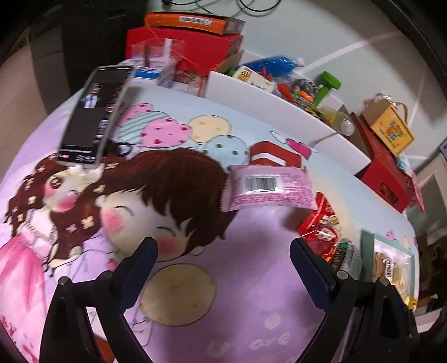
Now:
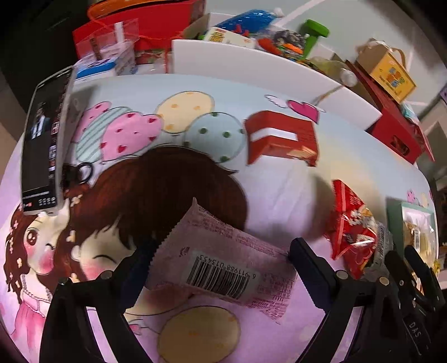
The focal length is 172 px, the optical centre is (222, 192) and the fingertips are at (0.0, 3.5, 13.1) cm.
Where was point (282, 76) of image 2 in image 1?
[287, 119]
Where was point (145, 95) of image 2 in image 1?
[181, 109]
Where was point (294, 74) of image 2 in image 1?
[298, 119]
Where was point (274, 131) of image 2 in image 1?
[268, 155]
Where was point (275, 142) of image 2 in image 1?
[267, 163]
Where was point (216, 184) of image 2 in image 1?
[221, 183]
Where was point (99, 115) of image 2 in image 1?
[142, 112]
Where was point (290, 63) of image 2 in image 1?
[296, 109]
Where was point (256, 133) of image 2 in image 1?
[256, 155]
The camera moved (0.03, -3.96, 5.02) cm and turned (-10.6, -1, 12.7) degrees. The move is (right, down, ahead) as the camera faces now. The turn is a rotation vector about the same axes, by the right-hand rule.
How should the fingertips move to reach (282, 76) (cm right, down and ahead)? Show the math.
Same point in image 1: (287, 119)
Lens distortion: too large to triangulate
Depth by eye ≈ 20.8 cm
Right of the camera ≈ 9.1 cm
Down from the camera ≈ -17.6 cm
Offset = (right, down, depth) - fingertips = (9.1, -17.6, 20.8) - (0.0, 3.5, 13.1) = (9.1, -21.1, 7.7) cm
Between the fingers? no
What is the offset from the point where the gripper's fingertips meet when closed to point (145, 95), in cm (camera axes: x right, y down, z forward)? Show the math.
Same point in image 1: (181, 109)
Lens distortion: too large to triangulate
Depth by eye ≈ 16.4 cm
Right of the camera ≈ -9.1 cm
Down from the camera ≈ -11.3 cm
Offset = (right, down, depth) - fingertips = (-9.1, -11.3, 16.4) - (0.0, 3.5, 13.1) = (-9.1, -14.8, 3.3) cm
Between the fingers? no
